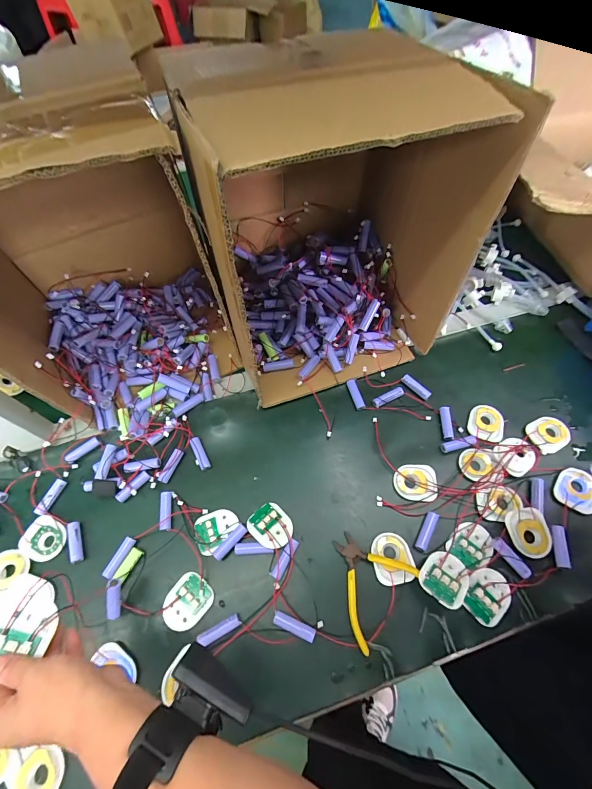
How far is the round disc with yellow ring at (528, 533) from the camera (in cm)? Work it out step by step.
Edges: (519, 509), (540, 559)
True size ≈ 7.0 cm
Size in pixels = sqrt((540 - 519)^2 + (559 - 509)^2) = 54 px
Focal length ≈ 340 px
Distance = focal length * true size / size in pixels = 340 * 7.0 / 54 = 44.1 cm
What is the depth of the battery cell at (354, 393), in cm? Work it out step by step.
Edges: (349, 379), (362, 410)
True size ≈ 5.1 cm
Size in pixels = sqrt((362 - 349)^2 + (410 - 379)^2) = 34 px
Distance = focal length * true size / size in pixels = 340 * 5.1 / 34 = 51.0 cm
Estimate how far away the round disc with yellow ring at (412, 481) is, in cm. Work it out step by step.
Edges: (392, 482), (437, 482)
True size ≈ 6.3 cm
Size in pixels = 437 - 392 = 45 px
Distance = focal length * true size / size in pixels = 340 * 6.3 / 45 = 47.6 cm
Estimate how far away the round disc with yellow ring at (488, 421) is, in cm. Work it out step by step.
Edges: (487, 405), (487, 442)
True size ≈ 5.7 cm
Size in pixels = 442 - 405 = 37 px
Distance = focal length * true size / size in pixels = 340 * 5.7 / 37 = 52.4 cm
